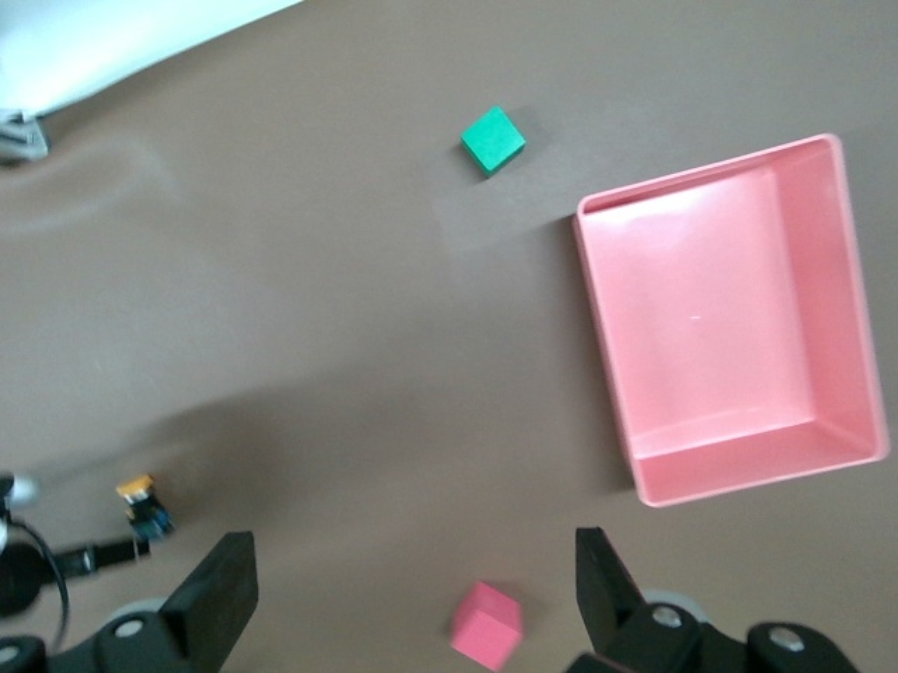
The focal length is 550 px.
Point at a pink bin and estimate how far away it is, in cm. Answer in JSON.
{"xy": [724, 281], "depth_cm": 60.7}
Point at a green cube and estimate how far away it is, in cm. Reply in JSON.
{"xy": [494, 140], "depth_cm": 55.5}
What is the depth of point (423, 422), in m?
0.659
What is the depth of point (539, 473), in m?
0.660
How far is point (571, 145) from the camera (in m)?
0.597
